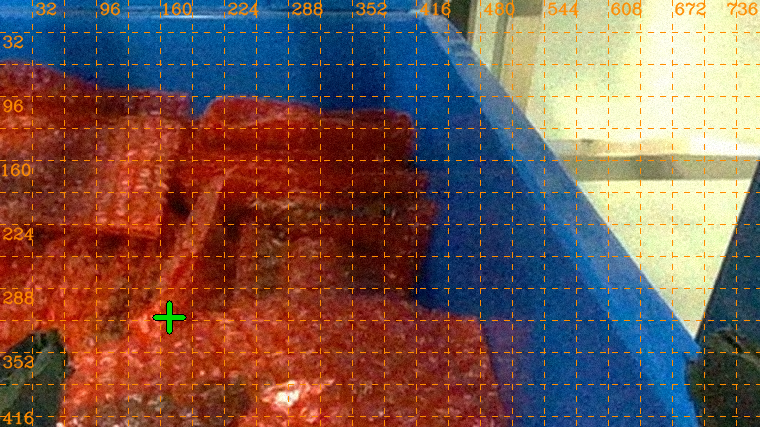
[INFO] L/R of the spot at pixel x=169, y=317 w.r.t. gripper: Left.
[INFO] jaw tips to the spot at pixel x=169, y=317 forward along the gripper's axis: 0.176 m.
